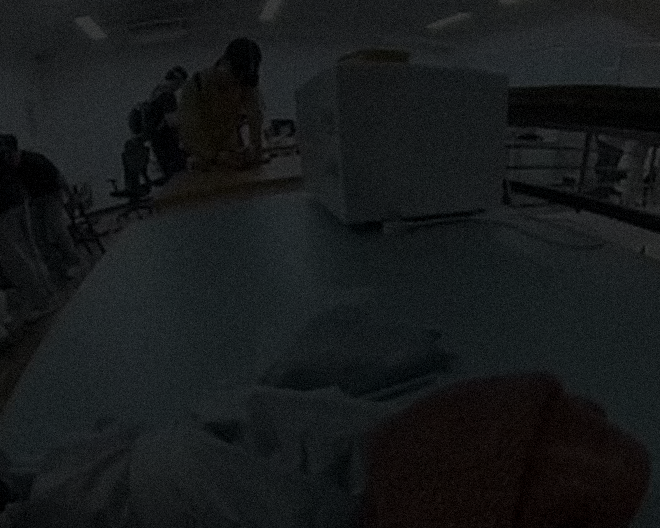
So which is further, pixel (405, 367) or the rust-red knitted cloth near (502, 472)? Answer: pixel (405, 367)
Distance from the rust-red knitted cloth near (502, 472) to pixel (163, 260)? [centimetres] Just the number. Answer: 64.2
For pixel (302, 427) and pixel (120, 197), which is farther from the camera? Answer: pixel (120, 197)
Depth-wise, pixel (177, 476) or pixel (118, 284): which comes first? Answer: pixel (177, 476)
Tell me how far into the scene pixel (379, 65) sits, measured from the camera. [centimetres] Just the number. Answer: 53.6
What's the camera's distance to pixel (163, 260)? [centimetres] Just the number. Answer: 63.1
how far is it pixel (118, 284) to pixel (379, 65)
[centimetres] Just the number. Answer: 47.8
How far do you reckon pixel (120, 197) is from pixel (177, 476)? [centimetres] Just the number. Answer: 576.7
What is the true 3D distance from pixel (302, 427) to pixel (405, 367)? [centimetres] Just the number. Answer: 5.1
